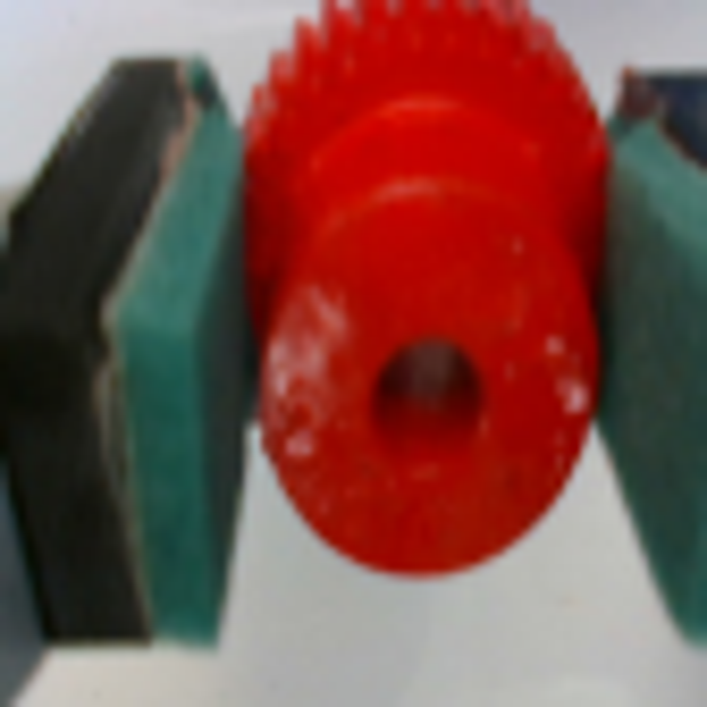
Depth reading at point (248, 635)?
=> About 12.9 inches.
Is point (576, 37) at less than 18 inches from the camera? (Y/N)
=> Y
How far is point (576, 37) away from point (248, 635)?
=> That's roughly 14.4 inches.
